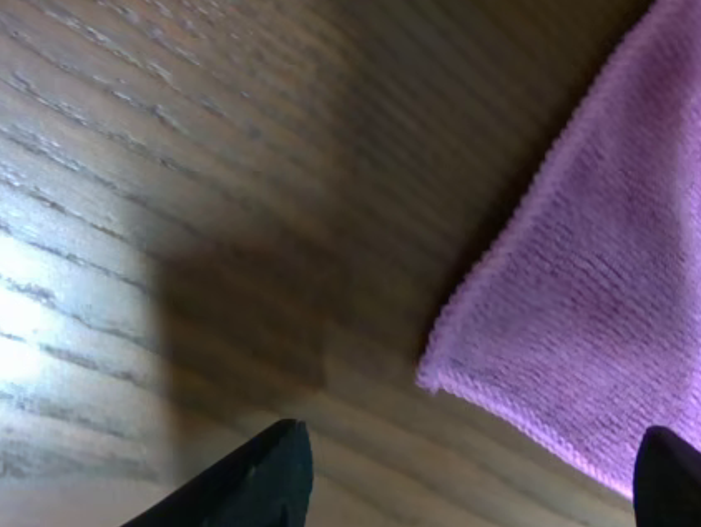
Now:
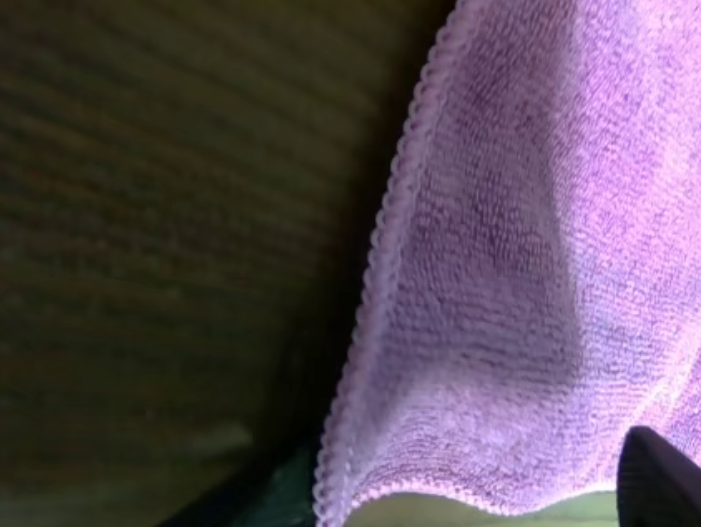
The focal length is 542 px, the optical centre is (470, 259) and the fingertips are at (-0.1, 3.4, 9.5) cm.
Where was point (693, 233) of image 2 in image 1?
out of view
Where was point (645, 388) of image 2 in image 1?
out of view
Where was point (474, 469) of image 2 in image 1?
[577, 420]
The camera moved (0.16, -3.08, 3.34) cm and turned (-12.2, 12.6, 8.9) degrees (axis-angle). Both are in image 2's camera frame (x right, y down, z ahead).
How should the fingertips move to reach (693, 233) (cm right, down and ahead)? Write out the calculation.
In image 1: out of view, so can't triangulate
Depth by eye ≈ 14.9 cm
Right of the camera = (x - centre x) * depth / focal length = (693 - 470) * 14.9 / 542 = 6.1 cm
Down from the camera = (y - centre y) * depth / focal length = (233 - 259) * 14.9 / 542 = -0.7 cm
Offset = (right, down, depth) - fingertips = (6.1, -0.7, 14.9) - (-0.1, 3.4, 9.5) = (6.2, -4.1, 5.4) cm
If I closed now, would that point be between the fingertips? no
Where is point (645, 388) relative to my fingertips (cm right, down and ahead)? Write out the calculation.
In image 1: out of view, so can't triangulate
Depth by eye ≈ 15.3 cm
Right of the camera = (x - centre x) * depth / focal length = (645 - 470) * 15.3 / 542 = 4.9 cm
Down from the camera = (y - centre y) * depth / focal length = (388 - 259) * 15.3 / 542 = 3.6 cm
Offset = (right, down, depth) - fingertips = (4.9, 3.6, 15.3) - (-0.1, 3.4, 9.5) = (5.0, 0.2, 5.8) cm
If I closed now, would that point be between the fingertips? no
